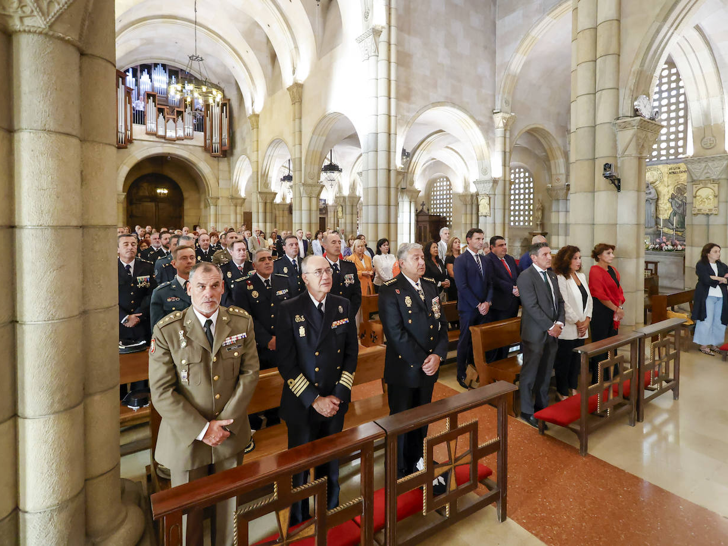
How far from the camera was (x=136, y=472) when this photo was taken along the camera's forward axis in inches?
120

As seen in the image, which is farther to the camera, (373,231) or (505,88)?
(505,88)

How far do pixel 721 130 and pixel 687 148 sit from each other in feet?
18.9

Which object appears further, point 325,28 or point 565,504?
point 325,28

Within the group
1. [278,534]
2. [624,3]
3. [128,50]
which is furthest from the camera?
[128,50]

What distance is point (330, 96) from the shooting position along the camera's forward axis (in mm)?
11564

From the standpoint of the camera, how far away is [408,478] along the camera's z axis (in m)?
2.10

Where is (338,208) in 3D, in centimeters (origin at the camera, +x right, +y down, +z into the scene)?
(-128, -329, 2200)

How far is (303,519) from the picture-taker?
7.91 ft

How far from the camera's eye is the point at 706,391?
14.6ft

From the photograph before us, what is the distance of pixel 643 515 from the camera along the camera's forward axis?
98.6 inches

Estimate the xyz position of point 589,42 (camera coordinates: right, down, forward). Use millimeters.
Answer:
(3125, -3196, 5923)

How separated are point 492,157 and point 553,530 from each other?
11247mm

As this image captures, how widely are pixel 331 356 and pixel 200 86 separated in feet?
45.6

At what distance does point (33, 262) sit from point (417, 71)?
10310 mm

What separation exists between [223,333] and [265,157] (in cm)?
1490

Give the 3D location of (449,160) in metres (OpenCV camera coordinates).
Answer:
(3.86, -5.06, 19.29)

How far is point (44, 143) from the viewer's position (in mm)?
1777

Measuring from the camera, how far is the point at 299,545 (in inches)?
78.5

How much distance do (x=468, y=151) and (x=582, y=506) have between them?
46.9ft

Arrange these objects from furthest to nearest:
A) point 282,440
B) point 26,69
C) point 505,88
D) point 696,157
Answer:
1. point 505,88
2. point 696,157
3. point 282,440
4. point 26,69

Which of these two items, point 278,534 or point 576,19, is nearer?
point 278,534

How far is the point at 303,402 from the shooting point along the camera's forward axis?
7.60 ft
